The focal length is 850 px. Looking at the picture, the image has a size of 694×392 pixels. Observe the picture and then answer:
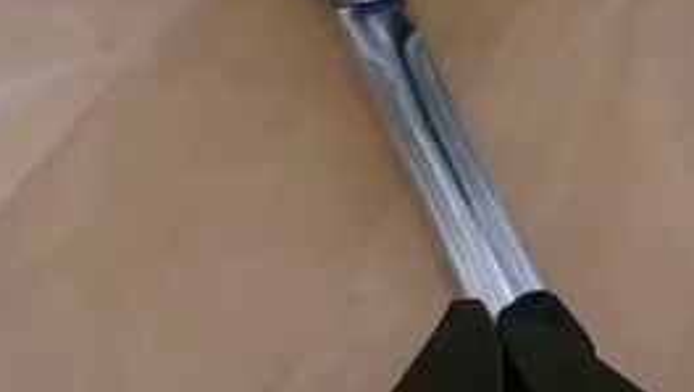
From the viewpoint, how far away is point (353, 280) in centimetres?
13.2

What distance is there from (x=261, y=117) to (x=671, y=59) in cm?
7.6

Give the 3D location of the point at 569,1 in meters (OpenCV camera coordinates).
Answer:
(0.042, -0.037, 0.160)

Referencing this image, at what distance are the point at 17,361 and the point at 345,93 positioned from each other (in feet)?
0.218

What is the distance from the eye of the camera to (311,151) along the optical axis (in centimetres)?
14.2

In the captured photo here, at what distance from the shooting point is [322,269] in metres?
0.133

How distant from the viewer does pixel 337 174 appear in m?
0.141

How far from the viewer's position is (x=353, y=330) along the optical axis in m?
0.128

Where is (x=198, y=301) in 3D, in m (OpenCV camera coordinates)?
(-0.022, 0.016, 0.128)

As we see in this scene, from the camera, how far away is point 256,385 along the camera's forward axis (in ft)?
0.401

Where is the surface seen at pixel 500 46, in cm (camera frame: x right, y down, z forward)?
(2.8, -2.7, 15.5)

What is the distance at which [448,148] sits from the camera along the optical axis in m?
0.141

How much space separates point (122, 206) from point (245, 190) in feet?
0.062

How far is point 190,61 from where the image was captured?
14.6 centimetres

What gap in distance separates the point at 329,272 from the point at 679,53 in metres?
0.078

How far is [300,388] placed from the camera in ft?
0.402
